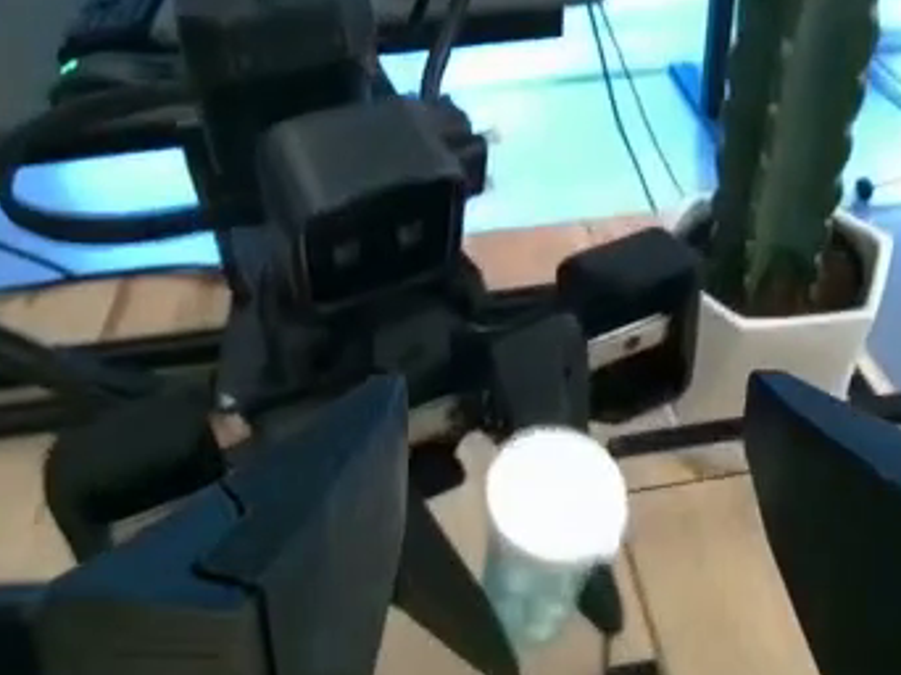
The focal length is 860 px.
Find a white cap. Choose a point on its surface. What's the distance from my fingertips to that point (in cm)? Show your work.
Where the fingertips would meet: pixel (592, 404), depth ≈ 10.9 cm
White cap: pixel (554, 473), depth ≈ 16.0 cm
Ahead = object depth - fingertip depth = 16.0 - 10.9 = 5.1 cm
Right of the fingertips ≈ -0.2 cm
Down from the fingertips ≈ 2.2 cm
Total distance = √(ahead² + right² + down²) = √(5.1² + (-0.2)² + 2.2²) = 5.6 cm
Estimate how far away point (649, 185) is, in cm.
245.8
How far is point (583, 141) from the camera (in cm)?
267.0
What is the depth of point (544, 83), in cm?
301.9
